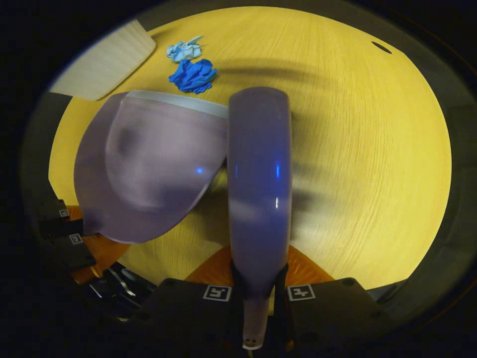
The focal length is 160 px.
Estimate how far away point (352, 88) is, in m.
0.113
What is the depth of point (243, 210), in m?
0.083
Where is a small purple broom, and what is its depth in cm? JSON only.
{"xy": [259, 169], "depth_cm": 7.9}
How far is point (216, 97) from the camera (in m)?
0.130
